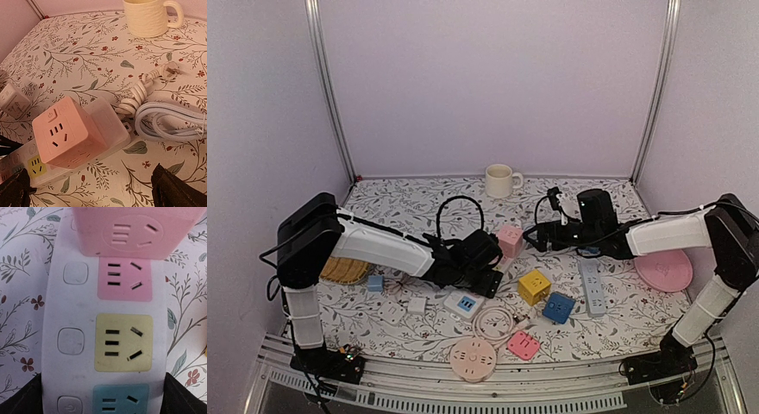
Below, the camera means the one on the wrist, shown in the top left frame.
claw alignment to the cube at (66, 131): Left by 2 cm, up by 0 cm.
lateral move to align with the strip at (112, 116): Right by 3 cm.
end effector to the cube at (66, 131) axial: 5 cm.
